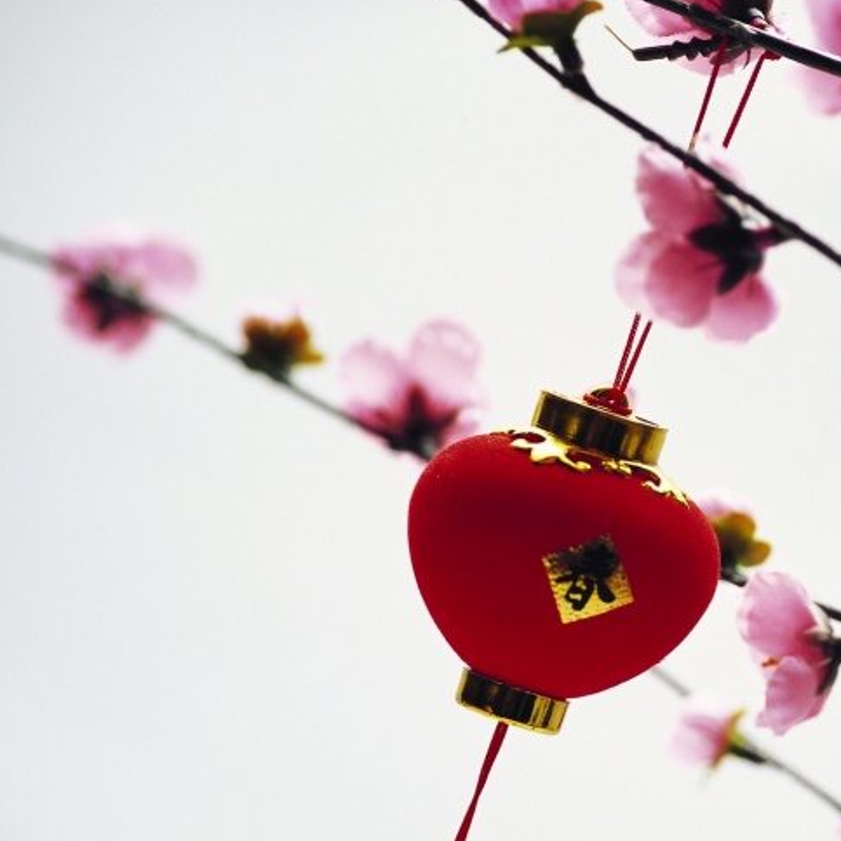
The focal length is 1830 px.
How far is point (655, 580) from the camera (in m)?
0.267
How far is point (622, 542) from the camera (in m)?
0.264
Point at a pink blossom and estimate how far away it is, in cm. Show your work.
Location: (695, 251)
Opposite edges: (646, 147), (737, 340)
Size in pixels = √((737 − 646)² + (340 − 147)²) = 213 px
Actual size ≈ 2.8 cm
Depth = focal length × actual size / size in pixels = 1830 × 2.8 / 213 = 24.1 cm
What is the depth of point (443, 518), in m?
0.267
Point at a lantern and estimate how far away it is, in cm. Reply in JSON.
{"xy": [531, 625], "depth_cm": 26.6}
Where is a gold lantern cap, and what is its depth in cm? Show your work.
Location: (599, 427)
Opposite edges: (537, 408), (662, 448)
Size in pixels = √((662 − 537)² + (448 − 408)²) = 131 px
Actual size ≈ 2.0 cm
Depth = focal length × actual size / size in pixels = 1830 × 2.0 / 131 = 27.9 cm
